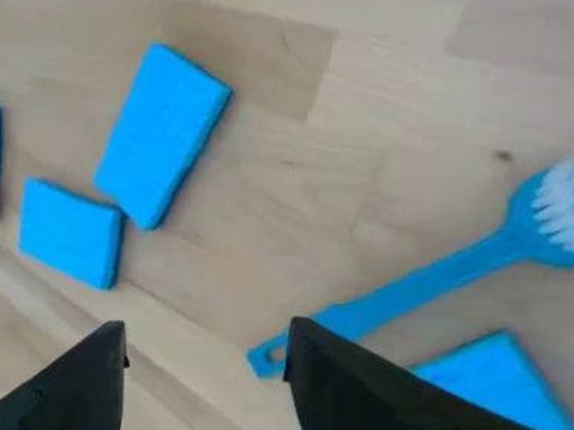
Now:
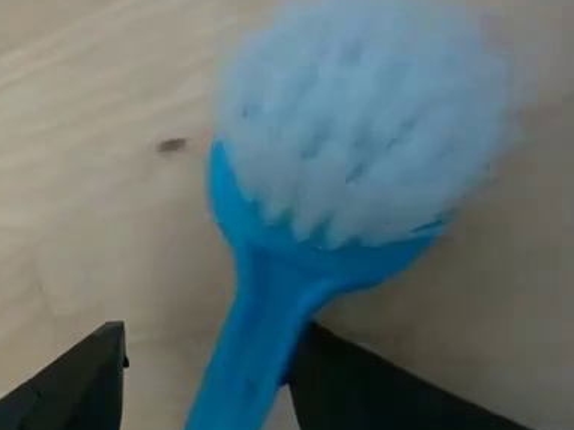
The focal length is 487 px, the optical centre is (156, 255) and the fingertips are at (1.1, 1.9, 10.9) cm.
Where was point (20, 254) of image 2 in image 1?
[379, 151]
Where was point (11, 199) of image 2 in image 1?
[399, 123]
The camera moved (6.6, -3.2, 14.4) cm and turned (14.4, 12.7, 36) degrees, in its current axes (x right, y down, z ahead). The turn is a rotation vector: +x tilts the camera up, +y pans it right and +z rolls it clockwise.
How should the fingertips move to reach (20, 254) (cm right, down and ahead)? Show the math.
Same point in image 1: (379, 151)
Lens distortion: small
Corrected for the turn = (379, 151) rotated by (-14.4, -12.7, -36) degrees = (202, 202)
Parallax in x = 202 − 20 = 182 px
Pixels from centre = 202 − 156 = 46 px
Depth = (focal length × move right − pixels from centre × move ahead) ÷ parallax = (487 × 6.6 − 46 × 14.4) ÷ 182 = (3214.2 − 662.4) ÷ 182 = 2551.8 ÷ 182 = 14.0 cm
Right of the camera = (x − centre x) × depth ÷ focal length = (20 − 156) × 14.0 ÷ 487 = -3.9 cm
Down from the camera = (y − centre y) × depth ÷ focal length = (254 − 255) × 14.0 ÷ 487 = 0.0 cm
Offset = (right, down, depth) − fingertips = (-3.9, 0.0, 14.0) − (1.1, 1.9, 10.9) = (-5.0, -1.9, 3.1) cm
If I closed now, would that point be between the fingertips? no
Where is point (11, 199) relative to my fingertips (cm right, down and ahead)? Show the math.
Same point in image 1: (399, 123)
Lens distortion: small
Corrected for the turn = (399, 123) rotated by (-14.4, -12.7, -36) degrees = (200, 174)
Parallax in x = 200 − 11 = 189 px
Pixels from centre = 200 − 156 = 44 px
Depth = (focal length × move right − pixels from centre × move ahead) ÷ parallax = (487 × 6.6 − 44 × 14.4) ÷ 189 = (3214.2 − 633.6) ÷ 189 = 2580.6 ÷ 189 = 13.7 cm
Right of the camera = (x − centre x) × depth ÷ focal length = (11 − 156) × 13.7 ÷ 487 = -4.1 cm
Down from the camera = (y − centre y) × depth ÷ focal length = (199 − 255) × 13.7 ÷ 487 = -1.6 cm
Offset = (right, down, depth) − fingertips = (-4.1, -1.6, 13.7) − (1.1, 1.9, 10.9) = (-5.2, -3.5, 2.8) cm
If I closed now, would that point be between the fingertips? no
